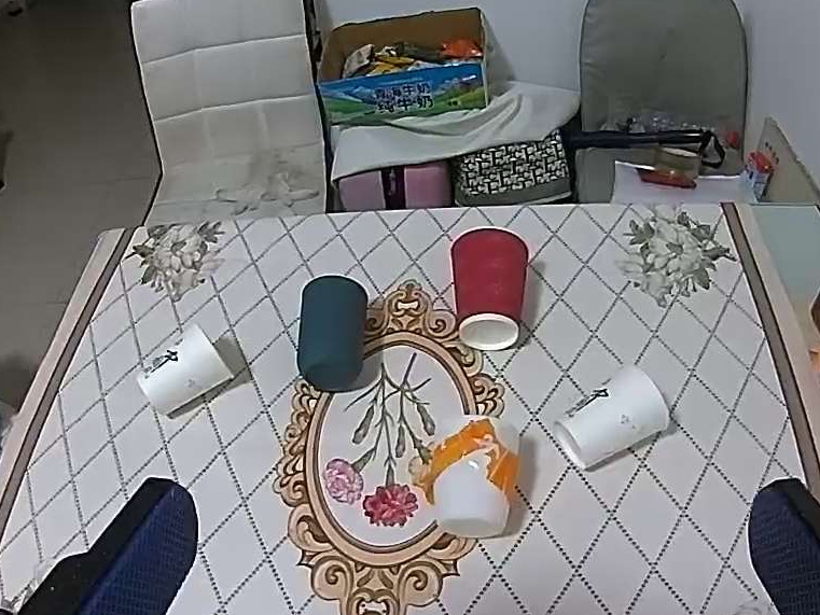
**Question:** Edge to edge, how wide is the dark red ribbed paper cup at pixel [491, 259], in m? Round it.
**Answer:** It's about 0.07 m across.

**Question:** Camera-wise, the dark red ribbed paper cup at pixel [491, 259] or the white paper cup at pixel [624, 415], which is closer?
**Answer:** Looks like the white paper cup.

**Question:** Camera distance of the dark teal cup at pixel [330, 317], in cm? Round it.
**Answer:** Looks like 66 cm.

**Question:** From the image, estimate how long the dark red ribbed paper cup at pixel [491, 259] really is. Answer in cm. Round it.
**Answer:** 13 cm end to end.

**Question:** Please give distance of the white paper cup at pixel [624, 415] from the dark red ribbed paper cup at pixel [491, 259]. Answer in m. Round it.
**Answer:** I get 0.22 m.

